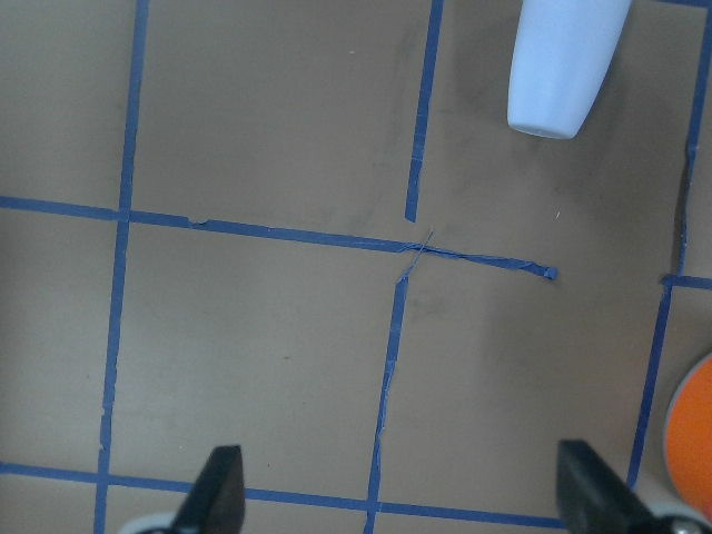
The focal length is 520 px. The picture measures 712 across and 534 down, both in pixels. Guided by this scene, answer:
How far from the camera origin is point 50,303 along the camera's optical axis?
44.4 cm

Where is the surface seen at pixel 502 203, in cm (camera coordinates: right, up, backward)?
(12.5, 5.7, -44.6)

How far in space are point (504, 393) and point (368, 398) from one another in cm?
12.1

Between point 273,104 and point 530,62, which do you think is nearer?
point 530,62

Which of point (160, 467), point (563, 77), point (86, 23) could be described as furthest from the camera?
point (160, 467)

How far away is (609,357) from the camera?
1.511ft

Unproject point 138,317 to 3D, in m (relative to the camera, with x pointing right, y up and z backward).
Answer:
(-0.189, -0.042, -0.447)

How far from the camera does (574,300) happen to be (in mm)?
455

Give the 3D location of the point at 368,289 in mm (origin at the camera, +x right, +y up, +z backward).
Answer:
(10, -18, -450)

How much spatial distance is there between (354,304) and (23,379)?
29.6cm

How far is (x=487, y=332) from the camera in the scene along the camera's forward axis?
1.495 ft

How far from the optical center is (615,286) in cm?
45.5

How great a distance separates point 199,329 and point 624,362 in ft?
1.239

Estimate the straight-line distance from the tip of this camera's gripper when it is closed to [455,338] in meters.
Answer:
0.304

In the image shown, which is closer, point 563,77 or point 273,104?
point 563,77

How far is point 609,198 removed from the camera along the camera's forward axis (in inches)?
17.63

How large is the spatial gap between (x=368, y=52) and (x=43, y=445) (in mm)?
443

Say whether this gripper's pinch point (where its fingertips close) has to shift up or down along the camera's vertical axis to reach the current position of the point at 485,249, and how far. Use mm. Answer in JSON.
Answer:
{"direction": "up", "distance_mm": 74}

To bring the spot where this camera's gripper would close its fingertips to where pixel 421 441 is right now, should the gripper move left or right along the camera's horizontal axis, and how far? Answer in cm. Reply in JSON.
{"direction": "right", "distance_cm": 4.5}

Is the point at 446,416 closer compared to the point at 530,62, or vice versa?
the point at 530,62

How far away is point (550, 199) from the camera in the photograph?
447 millimetres

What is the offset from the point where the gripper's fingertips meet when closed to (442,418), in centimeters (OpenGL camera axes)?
(6.4, -7.6, -30.2)

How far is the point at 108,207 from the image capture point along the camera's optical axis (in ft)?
1.435

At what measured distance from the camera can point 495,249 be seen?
449 mm

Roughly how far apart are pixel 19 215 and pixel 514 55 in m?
0.428

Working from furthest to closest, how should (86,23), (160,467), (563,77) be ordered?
(160,467), (86,23), (563,77)

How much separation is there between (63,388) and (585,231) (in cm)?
47.6
